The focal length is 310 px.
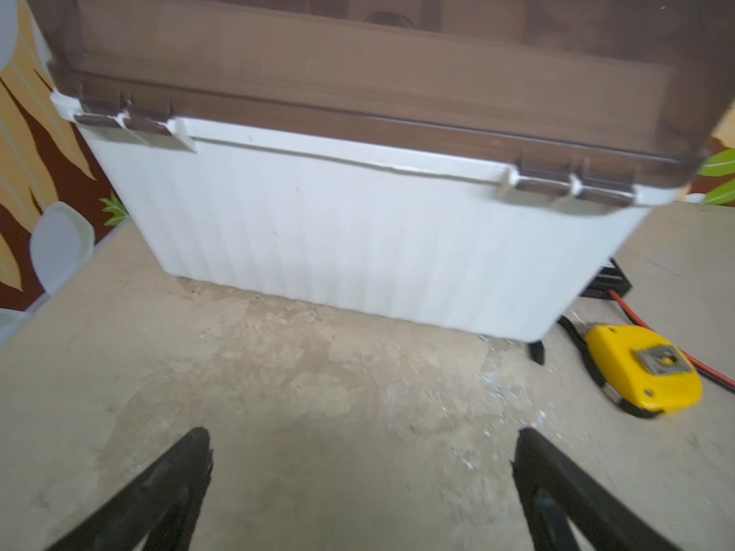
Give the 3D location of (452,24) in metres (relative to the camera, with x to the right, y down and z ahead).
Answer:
(0.033, -0.091, 0.119)

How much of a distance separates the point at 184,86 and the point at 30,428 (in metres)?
0.202

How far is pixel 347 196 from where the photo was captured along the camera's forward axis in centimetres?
16.7

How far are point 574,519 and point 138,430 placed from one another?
214mm

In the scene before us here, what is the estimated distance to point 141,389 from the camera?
0.643 feet

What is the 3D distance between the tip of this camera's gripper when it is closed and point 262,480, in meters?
0.108

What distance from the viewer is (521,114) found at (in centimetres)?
13.4

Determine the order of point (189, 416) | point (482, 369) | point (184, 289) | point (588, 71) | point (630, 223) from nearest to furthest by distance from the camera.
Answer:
1. point (588, 71)
2. point (630, 223)
3. point (189, 416)
4. point (482, 369)
5. point (184, 289)

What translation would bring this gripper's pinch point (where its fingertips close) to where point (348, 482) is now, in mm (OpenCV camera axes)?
(-8, 57, 77)

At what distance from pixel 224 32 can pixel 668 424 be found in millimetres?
333

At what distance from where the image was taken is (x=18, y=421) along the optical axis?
0.179 m

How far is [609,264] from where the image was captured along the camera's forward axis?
0.953 feet

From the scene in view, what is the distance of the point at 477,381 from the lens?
218 millimetres

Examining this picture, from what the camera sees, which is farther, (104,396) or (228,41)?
(104,396)

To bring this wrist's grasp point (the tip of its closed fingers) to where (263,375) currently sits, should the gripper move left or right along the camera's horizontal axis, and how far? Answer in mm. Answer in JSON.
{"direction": "left", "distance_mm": 68}

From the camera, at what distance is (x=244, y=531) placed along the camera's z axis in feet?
0.506

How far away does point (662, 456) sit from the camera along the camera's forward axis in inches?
7.66

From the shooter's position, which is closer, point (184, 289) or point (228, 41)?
point (228, 41)

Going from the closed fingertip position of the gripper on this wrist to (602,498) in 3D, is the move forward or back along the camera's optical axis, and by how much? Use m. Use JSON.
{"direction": "back", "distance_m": 0.026}

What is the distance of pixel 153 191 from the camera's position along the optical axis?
0.190 m

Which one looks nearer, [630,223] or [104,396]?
[630,223]

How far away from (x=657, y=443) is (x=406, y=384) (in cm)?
16.0

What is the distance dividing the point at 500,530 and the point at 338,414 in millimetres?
102

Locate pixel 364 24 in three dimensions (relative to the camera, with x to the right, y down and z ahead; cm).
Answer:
(-0.1, -9.5, 12.4)

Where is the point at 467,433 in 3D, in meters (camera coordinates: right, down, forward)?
(0.062, 0.092, 0.194)

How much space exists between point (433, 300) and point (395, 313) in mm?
33

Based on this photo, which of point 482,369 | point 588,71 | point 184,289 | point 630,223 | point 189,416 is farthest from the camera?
point 184,289
